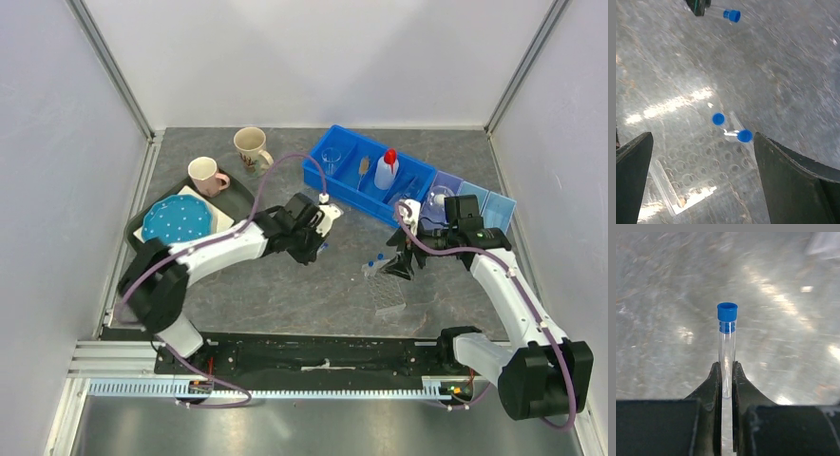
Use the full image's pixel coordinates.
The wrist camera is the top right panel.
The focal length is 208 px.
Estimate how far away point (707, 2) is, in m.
0.251
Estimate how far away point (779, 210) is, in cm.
10.3
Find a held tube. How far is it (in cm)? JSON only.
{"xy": [732, 15], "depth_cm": 23.8}
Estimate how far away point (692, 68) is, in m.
0.323
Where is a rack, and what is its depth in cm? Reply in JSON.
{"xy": [696, 169], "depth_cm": 29.0}
